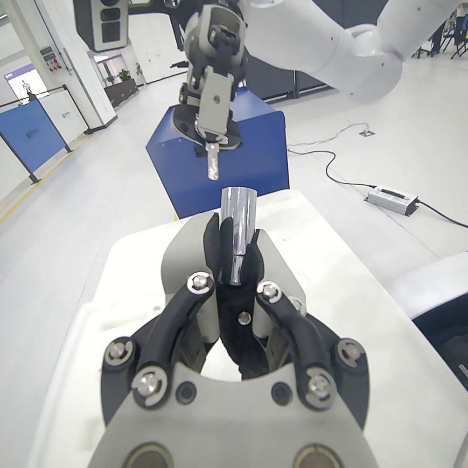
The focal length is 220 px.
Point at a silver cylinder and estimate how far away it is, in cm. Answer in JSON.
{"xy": [238, 201], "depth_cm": 11.8}
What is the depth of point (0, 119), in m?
3.00
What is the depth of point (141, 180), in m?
2.54
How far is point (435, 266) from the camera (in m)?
0.68
